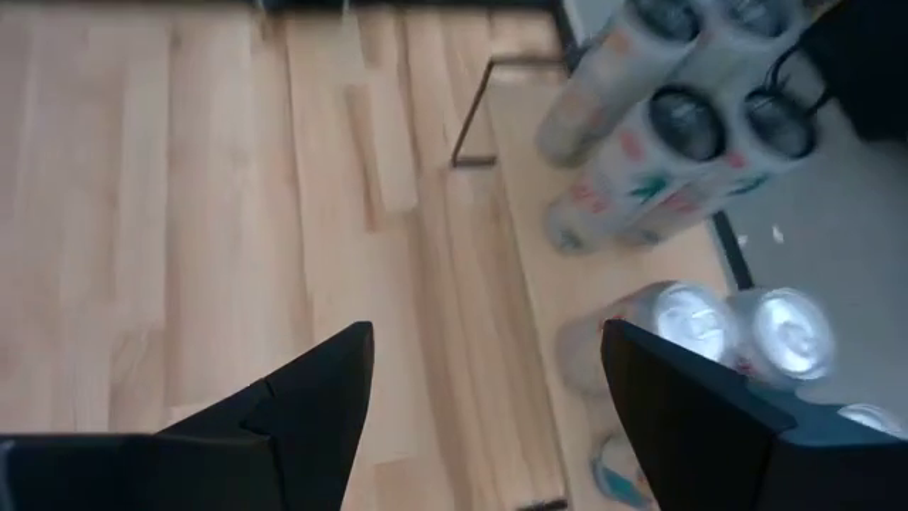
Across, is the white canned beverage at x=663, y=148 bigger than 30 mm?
Yes.
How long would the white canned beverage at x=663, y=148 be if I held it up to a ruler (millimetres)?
Approx. 153 mm.
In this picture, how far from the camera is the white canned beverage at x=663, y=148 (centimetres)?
Approx. 26.3 cm.
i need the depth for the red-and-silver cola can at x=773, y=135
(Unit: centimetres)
Approx. 28.3 cm.
